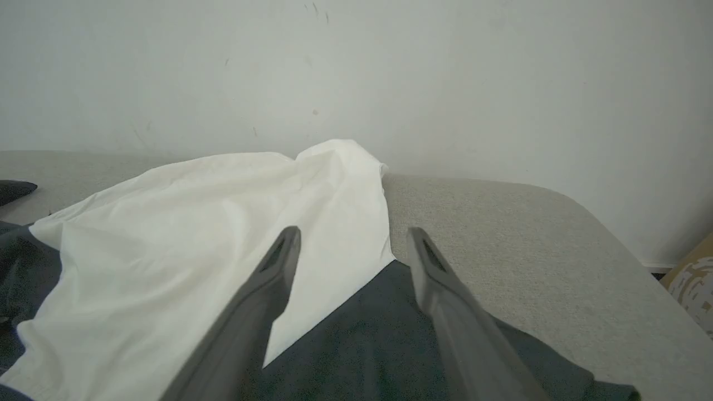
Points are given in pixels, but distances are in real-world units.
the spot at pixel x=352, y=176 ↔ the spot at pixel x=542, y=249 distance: 10 in
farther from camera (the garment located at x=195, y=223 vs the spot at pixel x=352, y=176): The spot at pixel x=352, y=176
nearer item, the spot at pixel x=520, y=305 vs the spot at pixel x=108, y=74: The spot at pixel x=520, y=305
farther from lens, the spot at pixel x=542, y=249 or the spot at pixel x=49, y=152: The spot at pixel x=49, y=152
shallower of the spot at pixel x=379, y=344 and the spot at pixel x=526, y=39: The spot at pixel x=379, y=344
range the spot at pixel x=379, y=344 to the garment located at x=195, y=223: 9 in
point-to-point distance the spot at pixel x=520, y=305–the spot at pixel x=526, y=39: 16 in
